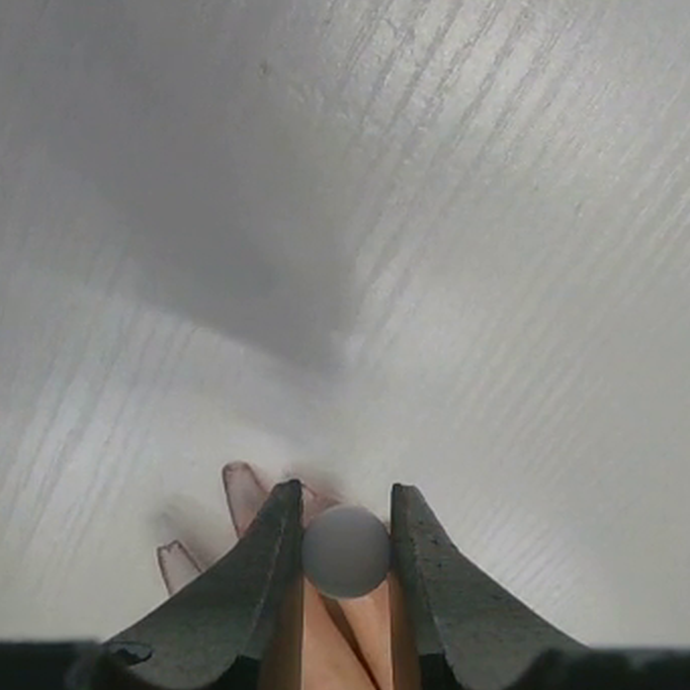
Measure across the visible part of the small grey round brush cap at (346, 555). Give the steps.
Actual size ~ 1.5 cm
Edges: (346, 506), (346, 599)
Apparent size = 599 - 506 = 93 px
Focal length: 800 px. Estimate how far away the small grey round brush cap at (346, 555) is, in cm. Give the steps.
Distance = focal length * actual size / apparent size = 800 * 1.5 / 93 = 12.9 cm
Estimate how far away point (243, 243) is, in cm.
14.6
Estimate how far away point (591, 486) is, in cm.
20.1
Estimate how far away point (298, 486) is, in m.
0.143
